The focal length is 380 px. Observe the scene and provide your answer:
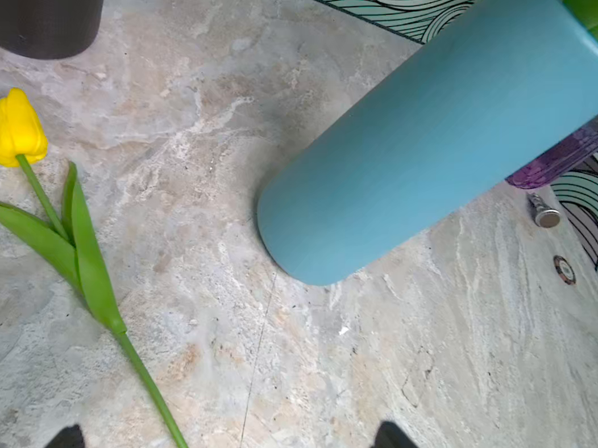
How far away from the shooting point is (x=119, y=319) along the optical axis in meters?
0.22

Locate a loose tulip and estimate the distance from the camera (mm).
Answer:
(15, 128), 209 mm

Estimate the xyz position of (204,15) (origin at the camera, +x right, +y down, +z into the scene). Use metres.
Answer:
(-0.104, -0.213, 0.402)

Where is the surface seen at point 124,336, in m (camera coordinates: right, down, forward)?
(-0.107, 0.065, 0.219)

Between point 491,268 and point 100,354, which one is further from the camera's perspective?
point 491,268

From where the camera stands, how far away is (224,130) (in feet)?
1.15

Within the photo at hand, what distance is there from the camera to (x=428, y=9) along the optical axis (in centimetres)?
69.3

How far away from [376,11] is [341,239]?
52.2cm

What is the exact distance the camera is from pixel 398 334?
0.38 metres

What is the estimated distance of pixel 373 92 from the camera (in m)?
0.25

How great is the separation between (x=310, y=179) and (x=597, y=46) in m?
0.15

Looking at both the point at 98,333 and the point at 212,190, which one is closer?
the point at 98,333

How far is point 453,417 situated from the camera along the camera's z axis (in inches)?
14.65

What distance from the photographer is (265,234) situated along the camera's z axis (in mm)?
311

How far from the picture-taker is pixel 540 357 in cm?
49.7

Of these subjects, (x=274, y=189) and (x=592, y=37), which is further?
(x=274, y=189)

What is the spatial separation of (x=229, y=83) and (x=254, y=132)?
0.06 metres

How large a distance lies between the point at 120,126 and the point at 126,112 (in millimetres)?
16
